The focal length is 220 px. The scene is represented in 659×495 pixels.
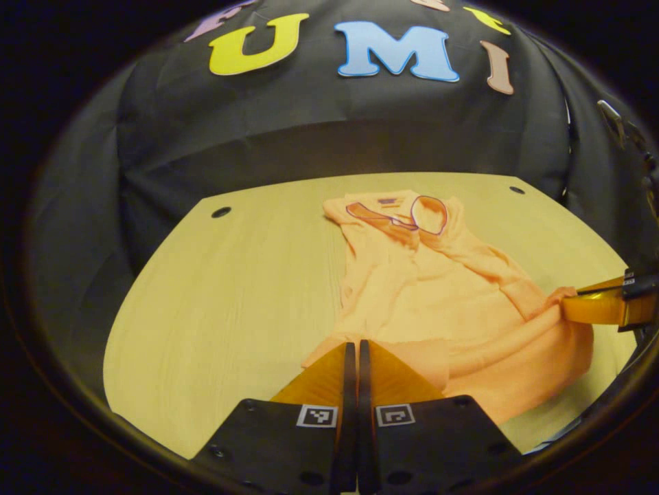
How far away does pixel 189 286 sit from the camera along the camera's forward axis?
0.317 metres

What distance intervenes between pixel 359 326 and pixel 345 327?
15 mm

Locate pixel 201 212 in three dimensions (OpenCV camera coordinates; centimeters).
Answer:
(-38.4, -11.7, 56.8)

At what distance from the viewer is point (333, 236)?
38.1 cm

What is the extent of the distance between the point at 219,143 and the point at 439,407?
31.87 inches

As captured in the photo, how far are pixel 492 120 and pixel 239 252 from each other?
2.902ft

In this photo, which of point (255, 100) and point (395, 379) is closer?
point (395, 379)

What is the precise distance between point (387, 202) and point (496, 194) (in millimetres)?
351

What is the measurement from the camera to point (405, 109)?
503mm

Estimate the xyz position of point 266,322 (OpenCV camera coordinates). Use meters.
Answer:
(-0.081, 0.103, 0.250)

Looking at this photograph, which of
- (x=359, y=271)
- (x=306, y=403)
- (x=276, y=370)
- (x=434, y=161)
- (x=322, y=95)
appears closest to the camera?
(x=306, y=403)

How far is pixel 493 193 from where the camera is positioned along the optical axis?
1.587ft

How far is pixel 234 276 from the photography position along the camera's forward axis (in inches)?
12.86

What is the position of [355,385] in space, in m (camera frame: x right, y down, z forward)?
(0.010, 0.076, 0.087)

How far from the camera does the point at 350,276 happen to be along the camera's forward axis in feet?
0.924

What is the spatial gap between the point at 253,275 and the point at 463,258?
317mm

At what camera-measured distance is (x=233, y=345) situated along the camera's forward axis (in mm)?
224

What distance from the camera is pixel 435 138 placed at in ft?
1.815

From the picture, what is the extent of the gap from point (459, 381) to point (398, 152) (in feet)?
2.190

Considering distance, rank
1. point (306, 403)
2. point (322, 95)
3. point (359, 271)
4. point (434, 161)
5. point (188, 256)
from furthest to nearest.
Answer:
point (434, 161)
point (322, 95)
point (188, 256)
point (359, 271)
point (306, 403)

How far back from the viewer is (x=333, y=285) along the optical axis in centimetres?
28.8

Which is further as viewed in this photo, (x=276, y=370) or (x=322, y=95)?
(x=322, y=95)
